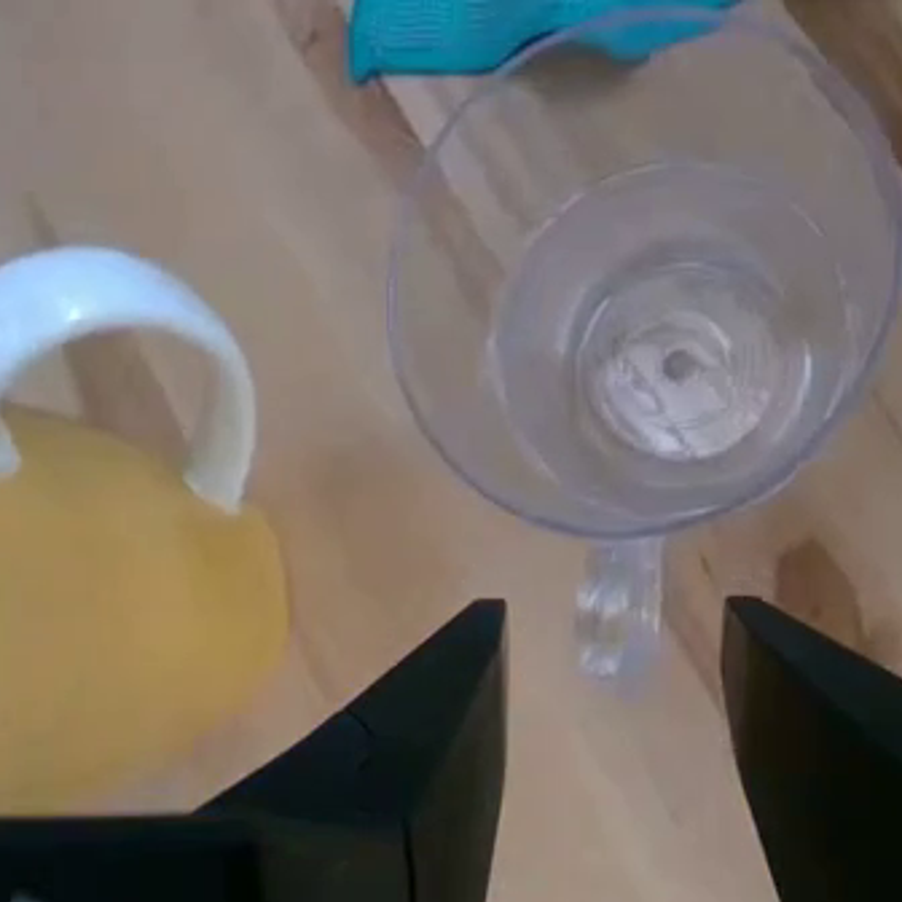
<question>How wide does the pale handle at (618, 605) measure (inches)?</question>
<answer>0.7 in</answer>
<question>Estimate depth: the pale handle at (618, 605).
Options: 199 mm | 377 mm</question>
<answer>199 mm</answer>
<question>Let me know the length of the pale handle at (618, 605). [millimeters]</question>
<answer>30 mm</answer>
